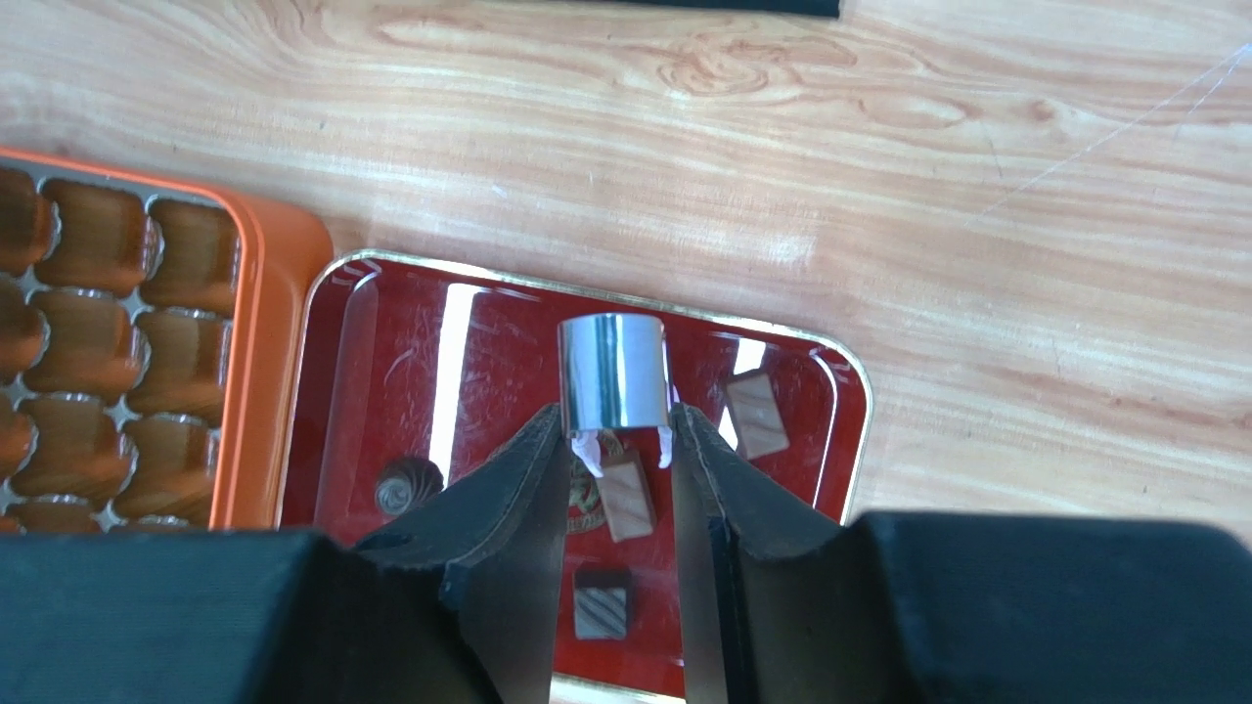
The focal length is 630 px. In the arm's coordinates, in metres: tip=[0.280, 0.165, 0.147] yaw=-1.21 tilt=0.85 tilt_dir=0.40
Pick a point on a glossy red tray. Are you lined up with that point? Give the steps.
Glossy red tray: at (427, 365)
Where the gripper would land if it went straight down: (615, 422)
Offset right in the image ≈ -0.092 m
Offset up in the image ≈ 0.007 m
Image right, in the arm's axes = (cos(yaw), sin(yaw)) = (cos(-1.21), sin(-1.21)) = (0.353, -0.936)
Image up, in the arm's axes = (-sin(yaw), cos(yaw)) = (0.936, 0.353)
Move = offset right × image right + offset up × image up = -0.092 × (0.353, -0.936) + 0.007 × (0.936, 0.353) = (-0.026, 0.089) m
Goal = tip + move = (0.280, 0.165) + (-0.026, 0.089) = (0.254, 0.254) m
Length of the move = √((-0.026)² + 0.089²) = 0.093 m
Lined up (within 0.02 m)? 0.093 ≥ 0.02, so no
